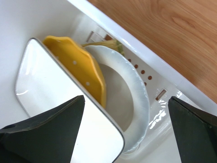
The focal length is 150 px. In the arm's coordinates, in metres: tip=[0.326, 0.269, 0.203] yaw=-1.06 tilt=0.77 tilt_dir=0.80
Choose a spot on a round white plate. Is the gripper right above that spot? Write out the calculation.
Round white plate: pixel (136, 98)
Spot straight below the gripper: (140, 84)
Gap right in the image: about -0.008 m
Gap up in the image: about -0.024 m
Image right, in the arm's axes = (cos(yaw), sin(yaw)) = (cos(-1.06), sin(-1.06)) = (0.489, -0.872)
Image up, in the arm's axes = (-sin(yaw), cos(yaw)) = (0.872, 0.489)
Move = gap right * image right + gap up * image up = -0.008 * (0.489, -0.872) + (-0.024) * (0.872, 0.489) = (-0.025, -0.005) m
Target = tip + move = (0.326, 0.269) + (-0.025, -0.005) = (0.301, 0.264) m
Distance to move = sqrt((-0.025)^2 + (-0.005)^2) = 0.025 m
Lined up (within 0.02 m)? 0.025 >= 0.02, so no
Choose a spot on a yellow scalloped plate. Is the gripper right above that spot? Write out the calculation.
Yellow scalloped plate: pixel (81, 67)
Spot straight below the gripper: (140, 84)
Gap right in the image: about -0.106 m
Gap up in the image: about 0.025 m
Image right, in the arm's axes = (cos(yaw), sin(yaw)) = (cos(-1.06), sin(-1.06)) = (0.489, -0.872)
Image up, in the arm's axes = (-sin(yaw), cos(yaw)) = (0.872, 0.489)
Move = gap right * image right + gap up * image up = -0.106 * (0.489, -0.872) + 0.025 * (0.872, 0.489) = (-0.030, 0.105) m
Target = tip + move = (0.326, 0.269) + (-0.030, 0.105) = (0.296, 0.374) m
Distance to move = sqrt((-0.030)^2 + 0.105^2) = 0.109 m
Lined up (within 0.02 m)? 0.109 >= 0.02, so no
